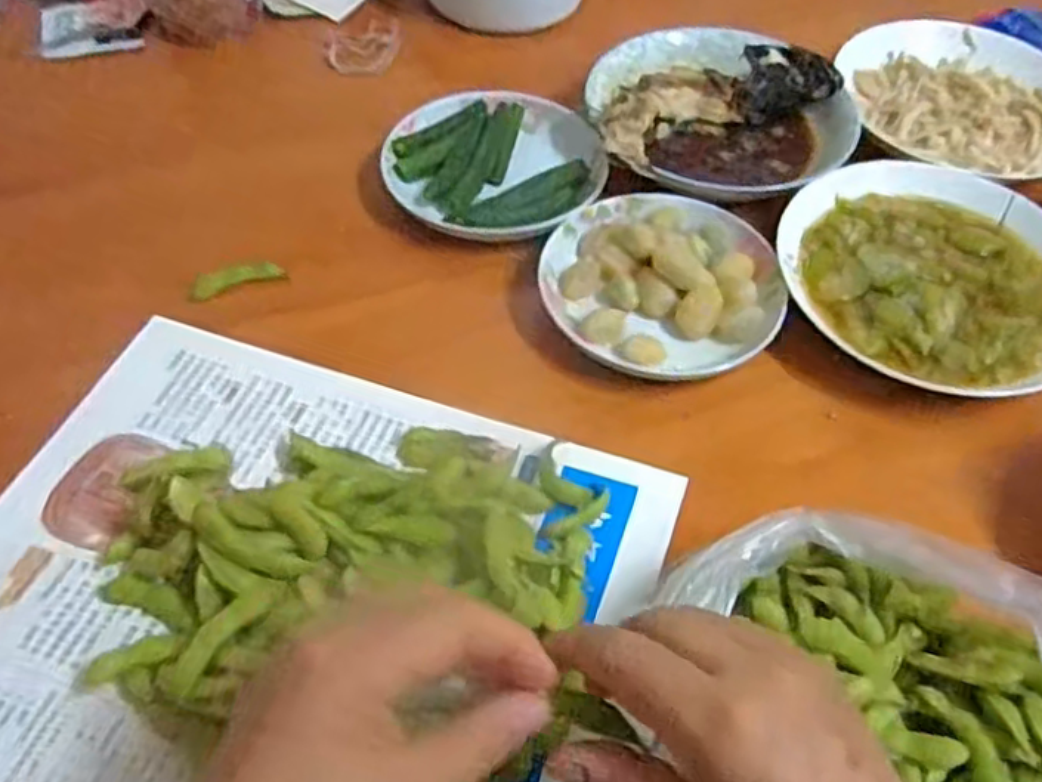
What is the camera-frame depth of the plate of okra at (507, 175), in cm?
61.9
